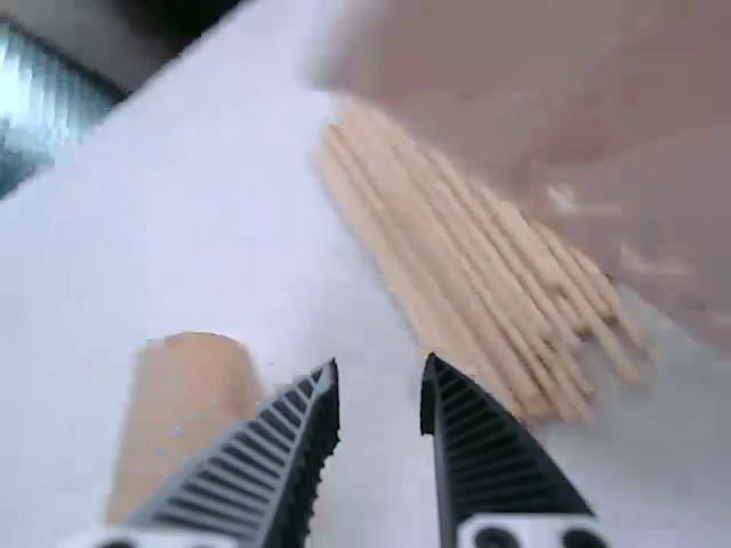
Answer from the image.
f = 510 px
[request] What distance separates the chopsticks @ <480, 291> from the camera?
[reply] around 202 mm
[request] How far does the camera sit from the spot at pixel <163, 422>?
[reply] around 181 mm
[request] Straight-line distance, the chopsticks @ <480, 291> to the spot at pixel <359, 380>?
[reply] around 64 mm
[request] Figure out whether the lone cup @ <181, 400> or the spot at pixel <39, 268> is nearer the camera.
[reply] the lone cup @ <181, 400>
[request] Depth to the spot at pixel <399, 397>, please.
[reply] around 209 mm
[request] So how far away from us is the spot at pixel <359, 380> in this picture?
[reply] around 221 mm
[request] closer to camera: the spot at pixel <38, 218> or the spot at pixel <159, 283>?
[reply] the spot at pixel <159, 283>
